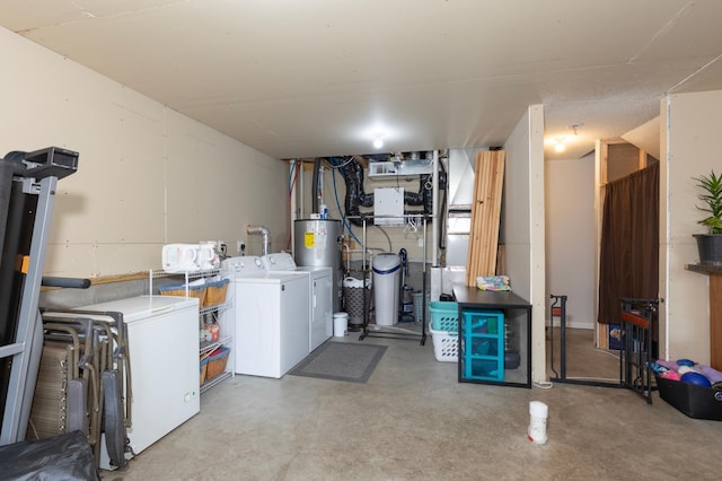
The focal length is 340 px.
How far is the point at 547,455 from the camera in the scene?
1.97m

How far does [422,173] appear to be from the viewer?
16.1 ft

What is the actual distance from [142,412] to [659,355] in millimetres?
3948

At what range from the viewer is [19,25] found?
191cm

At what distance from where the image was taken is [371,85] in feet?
8.73

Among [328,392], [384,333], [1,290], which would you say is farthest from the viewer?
[384,333]

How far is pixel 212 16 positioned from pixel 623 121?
3780 millimetres

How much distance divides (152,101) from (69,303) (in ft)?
5.62

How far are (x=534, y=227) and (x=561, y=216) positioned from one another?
2.30 metres

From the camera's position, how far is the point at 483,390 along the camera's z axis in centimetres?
284

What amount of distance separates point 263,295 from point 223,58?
1.88 m

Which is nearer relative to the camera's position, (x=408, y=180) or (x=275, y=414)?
(x=275, y=414)

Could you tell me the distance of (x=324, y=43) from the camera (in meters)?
2.08

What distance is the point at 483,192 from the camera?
13.7 feet

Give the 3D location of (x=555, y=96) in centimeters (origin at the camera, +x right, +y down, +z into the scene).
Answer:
(163, -120, 288)

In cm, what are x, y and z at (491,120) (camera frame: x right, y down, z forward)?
(131, -121, 345)

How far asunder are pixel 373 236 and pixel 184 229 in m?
2.88

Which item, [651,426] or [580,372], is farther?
[580,372]

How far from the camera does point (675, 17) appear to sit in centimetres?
184

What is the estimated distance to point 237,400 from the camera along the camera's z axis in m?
2.67

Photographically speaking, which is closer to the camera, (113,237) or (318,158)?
(113,237)

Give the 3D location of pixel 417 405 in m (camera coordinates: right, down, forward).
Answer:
(0.42, 1.23, 2.56)

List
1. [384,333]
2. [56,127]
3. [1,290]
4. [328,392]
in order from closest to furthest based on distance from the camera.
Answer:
[1,290] → [56,127] → [328,392] → [384,333]
